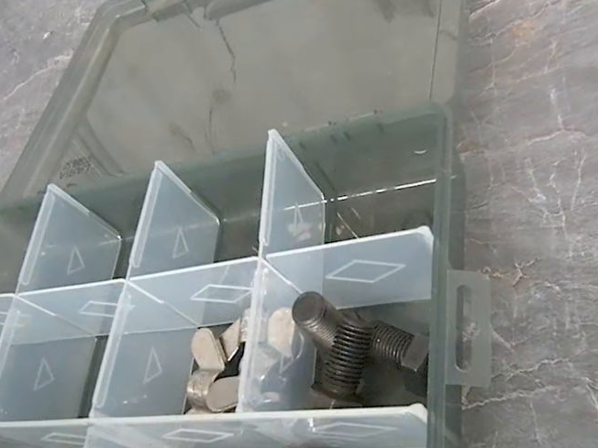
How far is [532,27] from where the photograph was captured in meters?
0.328

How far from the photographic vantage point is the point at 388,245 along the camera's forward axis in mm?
241

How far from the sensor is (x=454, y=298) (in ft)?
0.731

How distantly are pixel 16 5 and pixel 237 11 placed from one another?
0.963 ft

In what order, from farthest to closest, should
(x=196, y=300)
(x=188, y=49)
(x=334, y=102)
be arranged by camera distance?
(x=188, y=49)
(x=334, y=102)
(x=196, y=300)

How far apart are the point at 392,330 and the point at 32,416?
0.630 feet

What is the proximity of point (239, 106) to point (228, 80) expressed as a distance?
0.026 m

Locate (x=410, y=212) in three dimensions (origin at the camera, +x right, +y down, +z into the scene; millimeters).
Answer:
(56, -4, 302)

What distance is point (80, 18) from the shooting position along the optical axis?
1.883ft

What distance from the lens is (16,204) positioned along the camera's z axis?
0.396 m

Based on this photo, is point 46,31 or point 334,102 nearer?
point 334,102

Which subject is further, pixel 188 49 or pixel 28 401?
pixel 188 49

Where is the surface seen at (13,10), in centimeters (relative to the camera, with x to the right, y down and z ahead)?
(-25.9, -18.0, 64.6)

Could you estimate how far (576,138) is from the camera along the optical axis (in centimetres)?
28.2

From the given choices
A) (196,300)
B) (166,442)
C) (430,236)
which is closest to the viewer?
(430,236)

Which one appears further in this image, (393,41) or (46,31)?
(46,31)

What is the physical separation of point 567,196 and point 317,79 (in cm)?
17.2

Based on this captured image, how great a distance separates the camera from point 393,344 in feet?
0.829

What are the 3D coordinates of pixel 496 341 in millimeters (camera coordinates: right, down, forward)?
(85, 47, 252)

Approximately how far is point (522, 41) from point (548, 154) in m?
0.070

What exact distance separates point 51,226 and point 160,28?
19.0 cm

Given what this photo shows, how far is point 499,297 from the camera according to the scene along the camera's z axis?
26.1 centimetres

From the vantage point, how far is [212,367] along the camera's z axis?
0.973 ft
